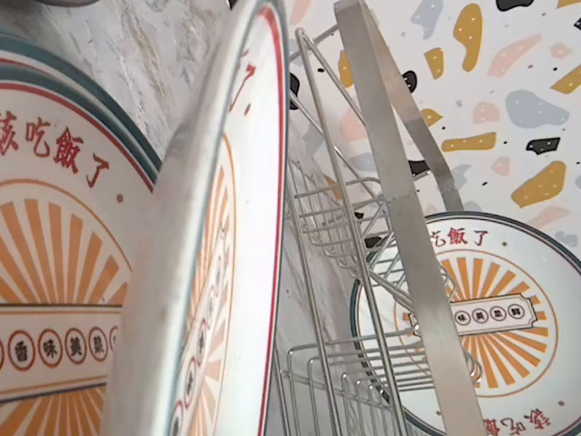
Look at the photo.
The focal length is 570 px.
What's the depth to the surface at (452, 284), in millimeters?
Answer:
550 millimeters
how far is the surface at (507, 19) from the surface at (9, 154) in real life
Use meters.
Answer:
0.545 meters
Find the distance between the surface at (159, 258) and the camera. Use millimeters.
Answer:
77 millimeters
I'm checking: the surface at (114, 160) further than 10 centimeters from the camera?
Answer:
yes
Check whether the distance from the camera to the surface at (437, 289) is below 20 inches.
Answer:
yes
